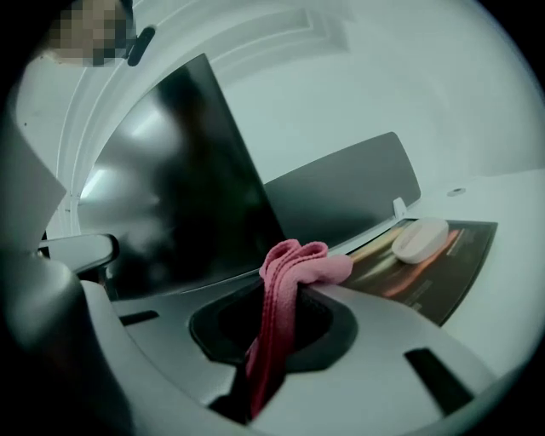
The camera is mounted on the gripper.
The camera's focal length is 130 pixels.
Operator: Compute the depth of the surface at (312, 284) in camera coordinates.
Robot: ~8.7 cm.
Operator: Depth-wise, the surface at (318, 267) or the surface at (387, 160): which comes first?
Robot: The surface at (318, 267).
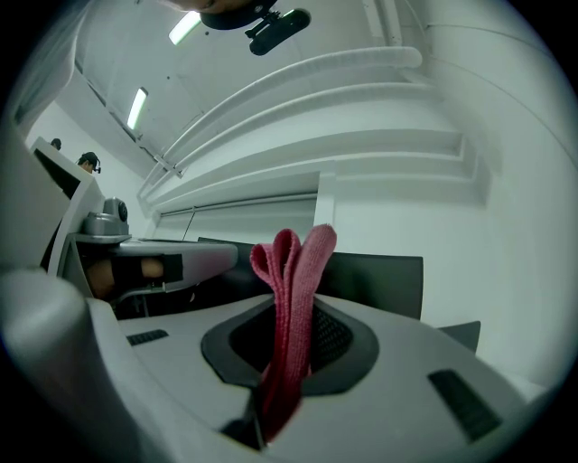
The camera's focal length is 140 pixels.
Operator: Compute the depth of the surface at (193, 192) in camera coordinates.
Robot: ~164.3 cm.
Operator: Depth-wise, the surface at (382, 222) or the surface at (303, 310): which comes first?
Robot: The surface at (303, 310).
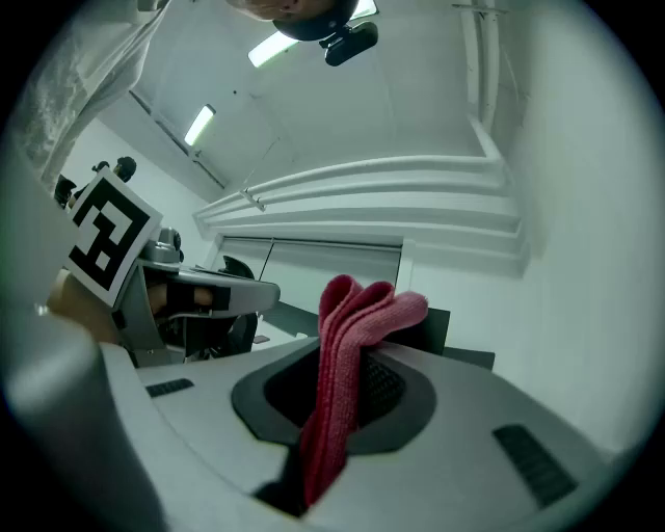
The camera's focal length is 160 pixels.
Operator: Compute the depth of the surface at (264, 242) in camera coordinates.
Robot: ~253.1 cm.
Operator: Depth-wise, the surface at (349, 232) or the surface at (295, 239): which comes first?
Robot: The surface at (349, 232).
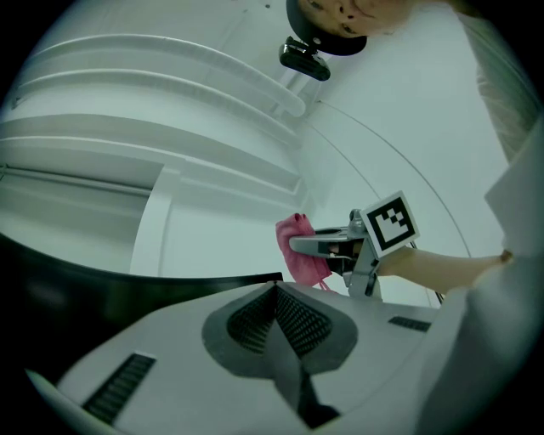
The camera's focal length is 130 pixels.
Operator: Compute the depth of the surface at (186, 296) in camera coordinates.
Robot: ~11.9 cm.
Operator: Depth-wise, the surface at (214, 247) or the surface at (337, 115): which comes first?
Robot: The surface at (214, 247).
